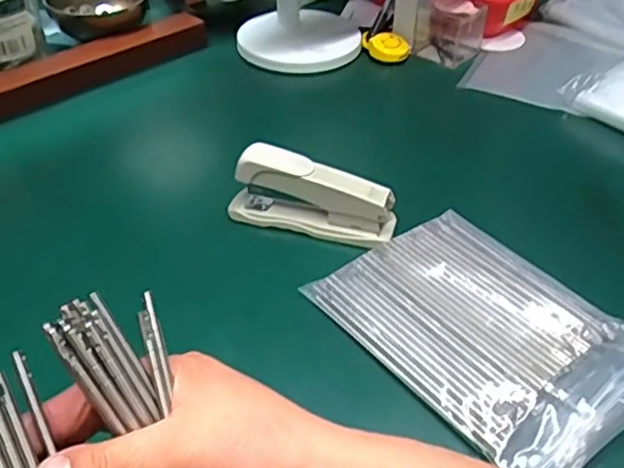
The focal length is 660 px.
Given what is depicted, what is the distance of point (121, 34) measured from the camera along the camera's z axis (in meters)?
0.731

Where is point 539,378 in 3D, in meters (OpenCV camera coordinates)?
(0.131, 0.083, 0.378)

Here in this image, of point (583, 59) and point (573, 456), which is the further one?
point (583, 59)

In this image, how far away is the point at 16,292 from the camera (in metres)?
0.473

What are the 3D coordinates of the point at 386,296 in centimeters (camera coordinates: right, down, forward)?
(4.9, 4.2, 43.4)

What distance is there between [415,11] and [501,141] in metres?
0.186

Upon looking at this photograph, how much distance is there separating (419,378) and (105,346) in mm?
197

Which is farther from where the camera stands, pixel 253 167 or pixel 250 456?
pixel 253 167

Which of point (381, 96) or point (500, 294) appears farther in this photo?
point (381, 96)

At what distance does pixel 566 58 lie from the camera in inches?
31.87

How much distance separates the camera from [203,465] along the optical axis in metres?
0.241

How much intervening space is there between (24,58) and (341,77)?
0.335 metres

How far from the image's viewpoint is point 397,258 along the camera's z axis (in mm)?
462

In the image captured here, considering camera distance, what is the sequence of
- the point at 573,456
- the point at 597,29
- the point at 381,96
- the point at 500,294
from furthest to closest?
1. the point at 597,29
2. the point at 381,96
3. the point at 500,294
4. the point at 573,456

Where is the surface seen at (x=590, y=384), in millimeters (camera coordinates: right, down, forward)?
(155, 84, 366)

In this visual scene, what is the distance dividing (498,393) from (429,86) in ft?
1.404

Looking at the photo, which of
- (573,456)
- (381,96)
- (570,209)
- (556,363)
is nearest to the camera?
(573,456)

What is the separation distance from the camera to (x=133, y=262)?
1.628ft

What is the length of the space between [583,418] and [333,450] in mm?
160

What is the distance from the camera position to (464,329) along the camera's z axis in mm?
412

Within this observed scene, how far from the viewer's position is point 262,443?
249 mm

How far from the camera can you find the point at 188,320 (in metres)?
0.465

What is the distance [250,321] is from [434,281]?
5.08 inches
